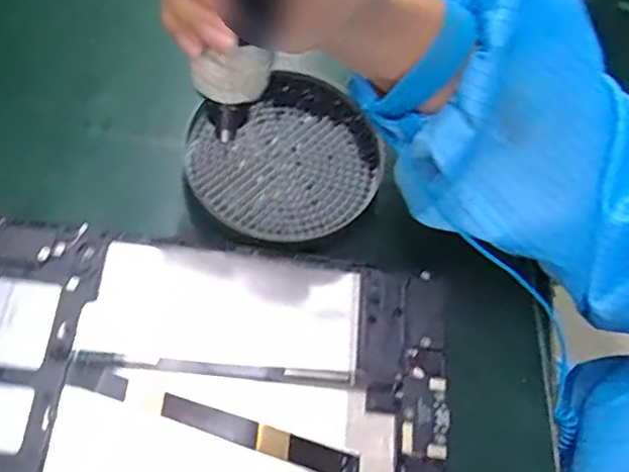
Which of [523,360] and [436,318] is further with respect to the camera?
[523,360]

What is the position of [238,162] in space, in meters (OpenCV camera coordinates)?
(-0.046, -0.043, 0.369)

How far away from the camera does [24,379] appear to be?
282 mm

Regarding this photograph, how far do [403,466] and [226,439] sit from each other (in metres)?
0.082

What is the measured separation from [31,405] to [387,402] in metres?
0.166

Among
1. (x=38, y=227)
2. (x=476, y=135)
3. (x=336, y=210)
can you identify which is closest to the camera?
(x=476, y=135)

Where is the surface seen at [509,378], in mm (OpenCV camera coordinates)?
(109, 81, 367)

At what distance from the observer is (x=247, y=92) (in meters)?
0.263

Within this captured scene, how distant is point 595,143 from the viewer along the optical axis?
301mm

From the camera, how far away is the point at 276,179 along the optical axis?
37.0cm

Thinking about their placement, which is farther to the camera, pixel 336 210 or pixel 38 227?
pixel 336 210

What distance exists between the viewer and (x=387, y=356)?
0.313m

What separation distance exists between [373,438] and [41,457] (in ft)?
0.498

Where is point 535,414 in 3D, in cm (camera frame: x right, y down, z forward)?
(11.6, 9.6, 34.6)

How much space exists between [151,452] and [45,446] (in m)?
0.047

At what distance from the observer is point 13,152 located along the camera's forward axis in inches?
14.39

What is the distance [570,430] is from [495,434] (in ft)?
0.121

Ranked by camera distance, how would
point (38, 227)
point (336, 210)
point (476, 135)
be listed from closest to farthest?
point (476, 135) → point (38, 227) → point (336, 210)

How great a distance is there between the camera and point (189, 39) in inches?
9.23

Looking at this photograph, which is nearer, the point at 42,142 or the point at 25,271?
the point at 25,271

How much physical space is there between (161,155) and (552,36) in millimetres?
210

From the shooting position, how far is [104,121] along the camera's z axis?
14.95 inches

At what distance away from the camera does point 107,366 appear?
29.0 cm
